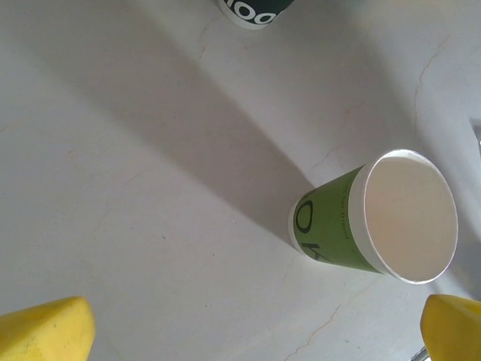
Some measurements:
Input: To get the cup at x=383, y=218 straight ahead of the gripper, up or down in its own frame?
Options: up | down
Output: down
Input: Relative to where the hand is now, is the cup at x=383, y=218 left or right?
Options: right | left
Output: right
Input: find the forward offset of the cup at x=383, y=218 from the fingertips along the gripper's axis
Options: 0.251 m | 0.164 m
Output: 0.164 m
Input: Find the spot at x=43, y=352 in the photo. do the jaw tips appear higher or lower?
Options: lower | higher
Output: higher
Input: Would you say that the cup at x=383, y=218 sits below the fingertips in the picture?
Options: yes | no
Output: no
